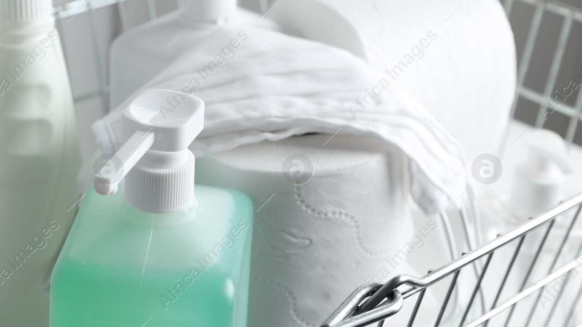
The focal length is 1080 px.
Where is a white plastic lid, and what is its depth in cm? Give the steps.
Pixel: (155, 151)
Edges: (138, 208), (173, 90)
Span in the image = sqrt((173 - 138)**2 + (208 - 90)**2) = 123 px
True span ~ 5.1 cm
Depth = focal length * true span / span in the image = 1080 * 5.1 / 123 = 44.8 cm
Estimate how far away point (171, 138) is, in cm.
44.0
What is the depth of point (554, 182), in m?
0.600
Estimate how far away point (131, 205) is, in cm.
45.7
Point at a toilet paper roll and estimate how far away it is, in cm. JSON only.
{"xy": [421, 43], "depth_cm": 59.3}
